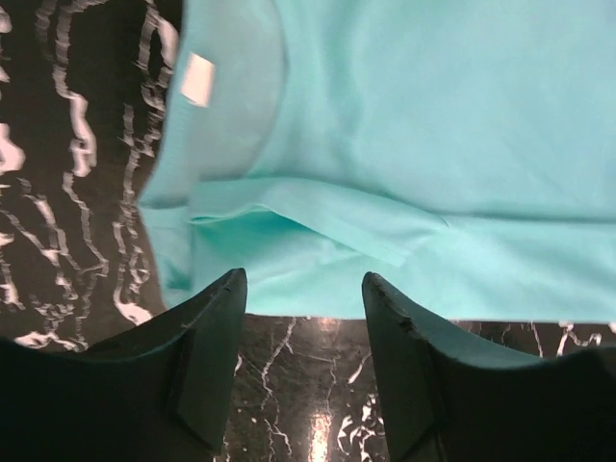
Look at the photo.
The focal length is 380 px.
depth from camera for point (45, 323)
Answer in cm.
27.1 centimetres.
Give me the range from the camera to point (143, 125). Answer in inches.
It's about 9.6 inches away.
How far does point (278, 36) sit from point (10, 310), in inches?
Somewhere around 10.5 inches.
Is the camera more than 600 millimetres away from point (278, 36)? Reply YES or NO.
NO
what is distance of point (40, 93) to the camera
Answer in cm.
23.4 centimetres or so.
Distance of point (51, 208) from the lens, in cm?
25.2 centimetres from the camera.
